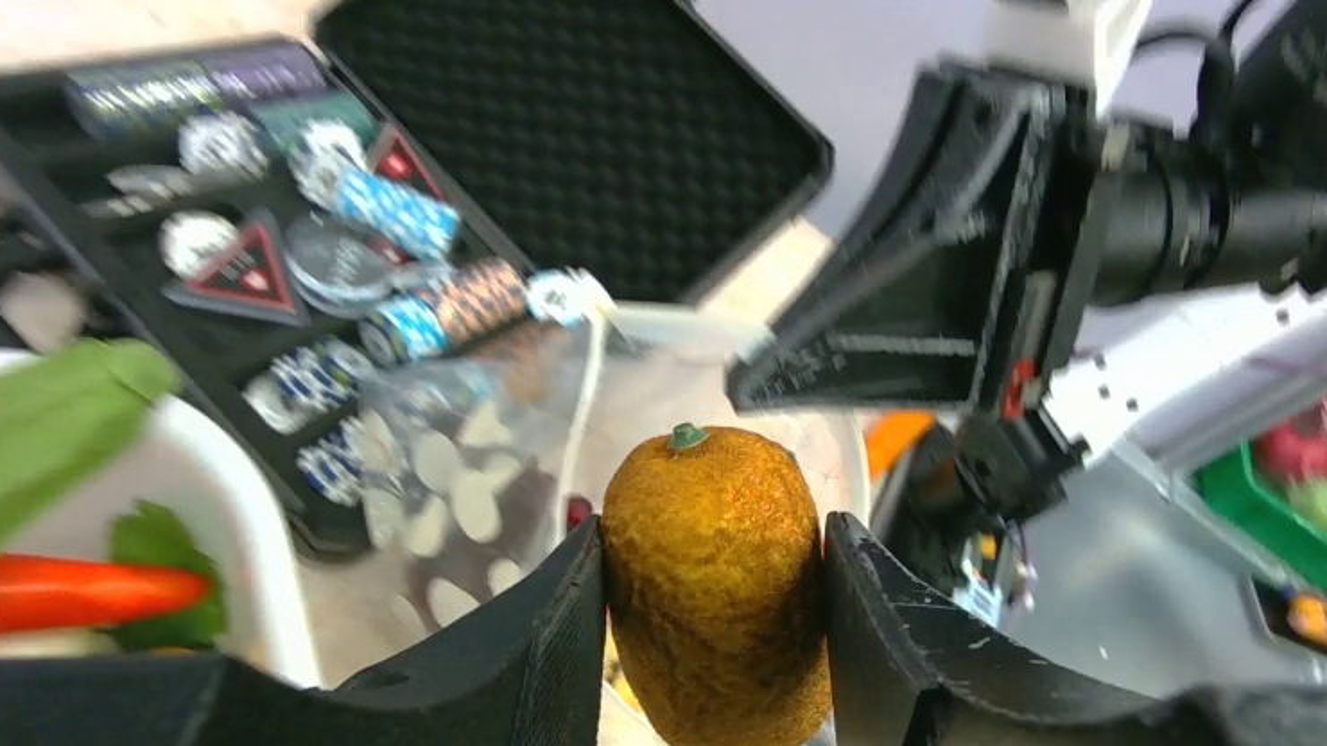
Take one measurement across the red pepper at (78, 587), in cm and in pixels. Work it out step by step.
True size ≈ 2.6 cm
Opposite edges: (76, 559), (81, 626)
Apparent size = √((81 - 76)² + (626 - 559)²) = 67 px
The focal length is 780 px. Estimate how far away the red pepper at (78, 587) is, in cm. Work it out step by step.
Distance = focal length × true size / apparent size = 780 × 2.6 / 67 = 30.3 cm
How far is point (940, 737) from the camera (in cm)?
7.0
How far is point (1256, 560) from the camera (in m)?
0.843
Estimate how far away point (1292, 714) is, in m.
0.033
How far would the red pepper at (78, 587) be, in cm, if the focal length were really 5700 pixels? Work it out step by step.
Distance = focal length × true size / apparent size = 5700 × 2.6 / 67 = 221.2 cm
